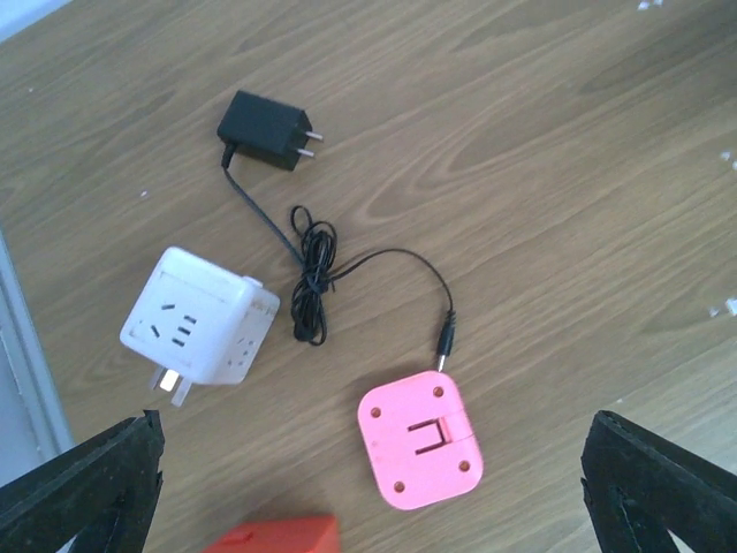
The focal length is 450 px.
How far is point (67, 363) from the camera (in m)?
0.294
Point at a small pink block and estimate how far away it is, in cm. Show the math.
Pixel: (420, 442)
Edge pixels: (400, 381), (439, 500)
Span in the image = √((439 - 400)² + (500 - 381)²) = 125 px
Actual span ≈ 6.4 cm
Depth = focal length × actual span / span in the image = 450 × 6.4 / 125 = 23.0 cm
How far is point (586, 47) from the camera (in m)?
0.294
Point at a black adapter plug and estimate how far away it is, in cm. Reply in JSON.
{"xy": [265, 129], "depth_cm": 28.2}
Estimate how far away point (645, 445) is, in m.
0.076
